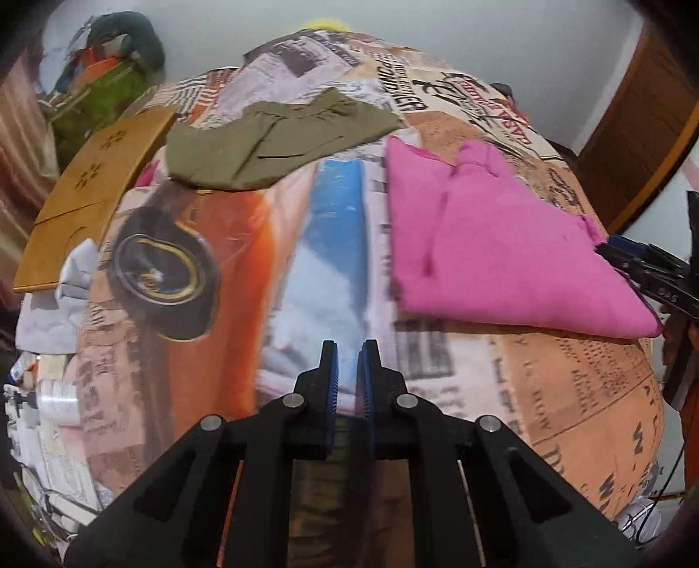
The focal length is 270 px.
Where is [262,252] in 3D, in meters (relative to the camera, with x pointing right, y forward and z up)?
(-0.075, 0.220, 0.025)

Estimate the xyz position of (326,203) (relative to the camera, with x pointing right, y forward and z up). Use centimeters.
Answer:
(-1.8, 18.9, 5.7)

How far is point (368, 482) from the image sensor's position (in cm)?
10.2

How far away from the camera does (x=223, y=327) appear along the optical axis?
0.20 metres

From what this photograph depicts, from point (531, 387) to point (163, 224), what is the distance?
335 millimetres

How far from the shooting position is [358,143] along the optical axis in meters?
0.31

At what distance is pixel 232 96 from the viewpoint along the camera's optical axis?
410mm

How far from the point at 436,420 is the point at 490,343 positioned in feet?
0.25

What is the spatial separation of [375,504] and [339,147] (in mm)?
351

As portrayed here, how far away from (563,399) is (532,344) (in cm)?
3.8

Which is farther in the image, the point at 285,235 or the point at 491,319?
the point at 285,235

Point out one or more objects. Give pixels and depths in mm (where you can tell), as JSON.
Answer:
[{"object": "wooden board", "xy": [92, 197]}, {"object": "pink pants", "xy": [494, 245], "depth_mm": 133}, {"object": "brown door", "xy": [634, 131]}, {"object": "newspaper-print bedspread", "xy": [568, 393], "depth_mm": 100}]

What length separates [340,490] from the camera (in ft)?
0.33

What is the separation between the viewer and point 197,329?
0.19 metres

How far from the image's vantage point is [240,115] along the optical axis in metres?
0.38

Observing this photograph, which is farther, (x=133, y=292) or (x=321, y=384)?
(x=133, y=292)

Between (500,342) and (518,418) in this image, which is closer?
(518,418)

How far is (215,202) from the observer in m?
0.26
